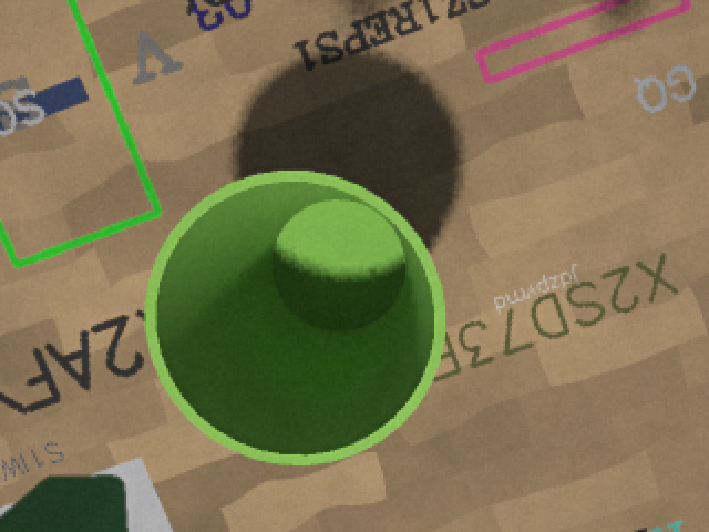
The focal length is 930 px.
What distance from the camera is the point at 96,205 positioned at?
1.236 ft

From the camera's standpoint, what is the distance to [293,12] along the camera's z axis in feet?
1.18

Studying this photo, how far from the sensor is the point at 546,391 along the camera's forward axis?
14.58 inches

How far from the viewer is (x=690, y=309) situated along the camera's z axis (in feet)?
1.18

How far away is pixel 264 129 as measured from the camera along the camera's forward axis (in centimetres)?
36.6

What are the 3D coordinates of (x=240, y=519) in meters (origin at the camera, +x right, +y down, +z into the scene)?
(-0.046, 0.104, 0.390)

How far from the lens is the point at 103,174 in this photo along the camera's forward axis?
37.5 centimetres

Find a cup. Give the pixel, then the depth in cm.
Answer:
(295, 318), 36.9 cm

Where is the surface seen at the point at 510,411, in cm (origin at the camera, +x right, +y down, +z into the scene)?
(6.4, 5.9, 37.3)

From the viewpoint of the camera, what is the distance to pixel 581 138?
355 mm

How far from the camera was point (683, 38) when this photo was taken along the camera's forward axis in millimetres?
346
